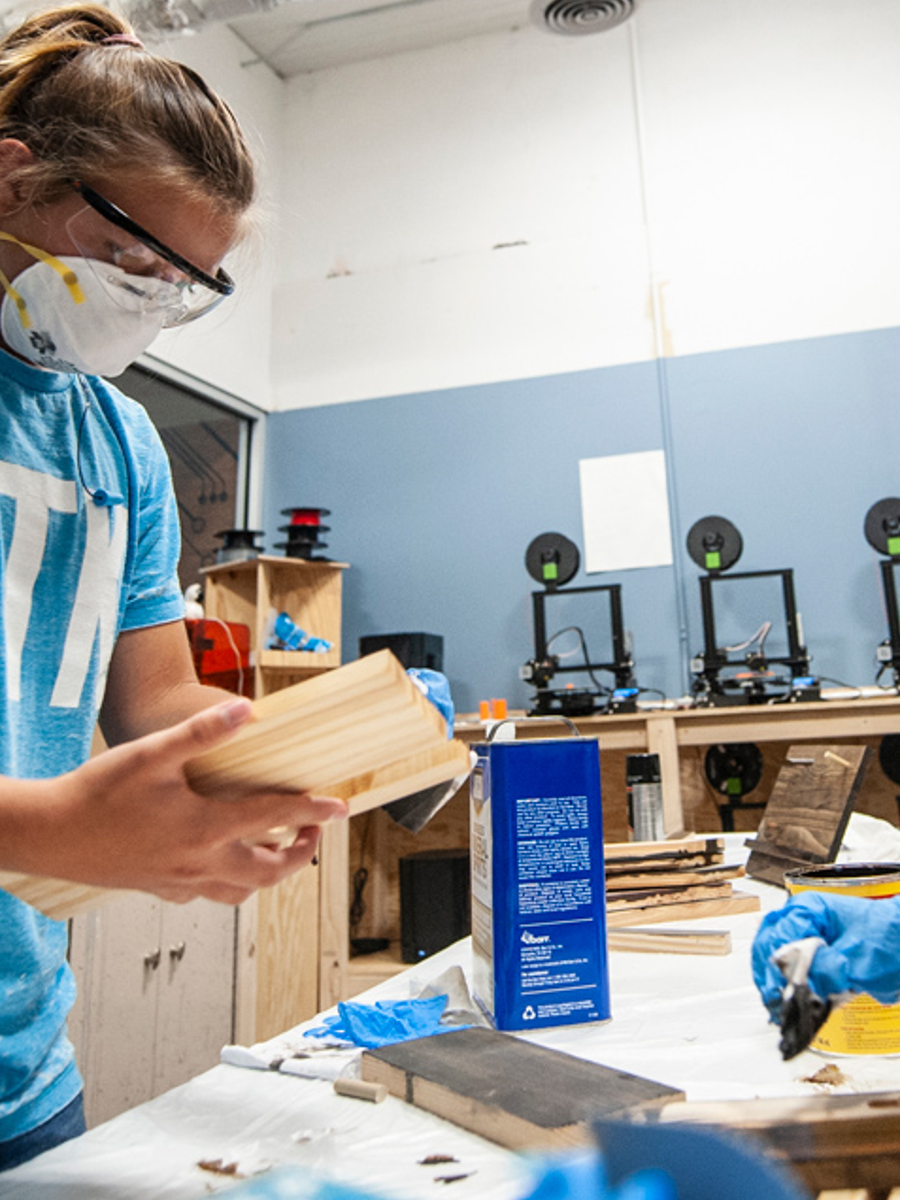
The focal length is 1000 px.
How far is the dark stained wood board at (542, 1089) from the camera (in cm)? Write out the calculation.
Endpoints: (360, 1069), (683, 1097)
Physical size ≈ 23.0 cm
Size in the image = √((683 − 360)² + (1097 − 1069)²) = 324 px
Distance = focal length × physical size / size in the image = 1000 × 23.0 / 324 = 71.0 cm
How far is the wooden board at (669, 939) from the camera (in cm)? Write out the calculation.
Endpoints: (606, 938), (730, 943)
Physical size ≈ 14.6 cm
Size in the image = √((730 − 606)² + (943 − 938)²) = 124 px
Distance = focal length × physical size / size in the image = 1000 × 14.6 / 124 = 117.7 cm
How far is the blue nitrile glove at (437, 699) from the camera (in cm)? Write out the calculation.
Endpoints: (407, 668), (451, 735)
Physical size ≈ 8.3 cm
Size in the image = √((451 − 407)² + (735 − 668)²) = 80 px
Distance = focal length × physical size / size in the image = 1000 × 8.3 / 80 = 103.8 cm
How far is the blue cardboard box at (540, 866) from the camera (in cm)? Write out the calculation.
Endpoints: (530, 740), (543, 1026)
Physical size ≈ 27.5 cm
Size in the image = √((543 − 530)² + (1026 − 740)²) = 286 px
Distance = focal length × physical size / size in the image = 1000 × 27.5 / 286 = 96.2 cm
